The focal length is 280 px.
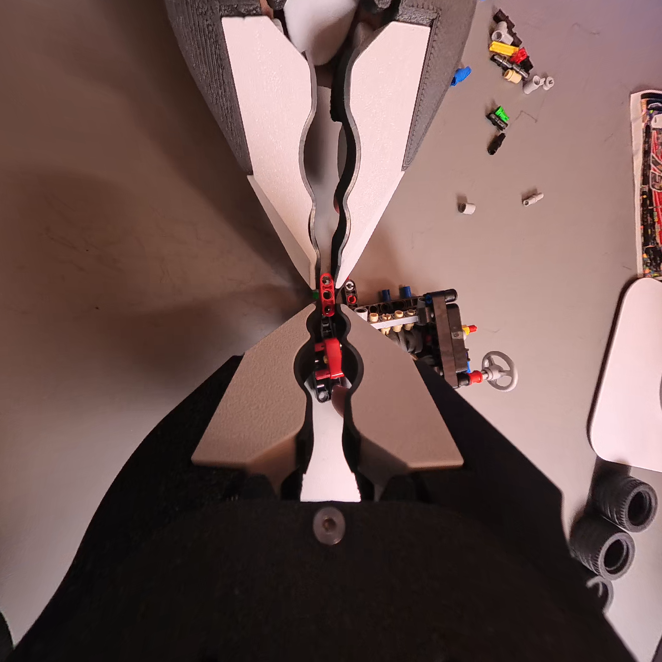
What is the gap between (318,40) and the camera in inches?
4.06

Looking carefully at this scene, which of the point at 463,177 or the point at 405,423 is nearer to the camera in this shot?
the point at 405,423

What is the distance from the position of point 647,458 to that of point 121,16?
1.683 feet

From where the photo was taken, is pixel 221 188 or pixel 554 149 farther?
pixel 554 149

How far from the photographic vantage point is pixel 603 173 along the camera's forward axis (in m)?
0.236

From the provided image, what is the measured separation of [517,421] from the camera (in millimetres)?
227

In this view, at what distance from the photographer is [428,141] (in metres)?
0.196

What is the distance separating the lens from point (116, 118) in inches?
5.91

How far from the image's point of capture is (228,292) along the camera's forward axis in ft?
0.553

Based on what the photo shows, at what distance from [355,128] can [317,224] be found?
3.15 inches

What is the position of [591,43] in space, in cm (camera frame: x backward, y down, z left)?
(-22.6, -23.4, -21.1)

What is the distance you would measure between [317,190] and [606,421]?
1.029 feet

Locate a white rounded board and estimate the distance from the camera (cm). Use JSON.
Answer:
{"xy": [630, 376], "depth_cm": 25.1}

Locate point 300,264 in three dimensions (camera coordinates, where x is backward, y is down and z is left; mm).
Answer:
(-140, -34, 15)

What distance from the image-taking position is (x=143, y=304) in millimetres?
158

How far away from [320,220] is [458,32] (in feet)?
0.346

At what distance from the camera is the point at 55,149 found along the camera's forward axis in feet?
0.473

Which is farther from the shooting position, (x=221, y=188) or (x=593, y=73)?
(x=593, y=73)
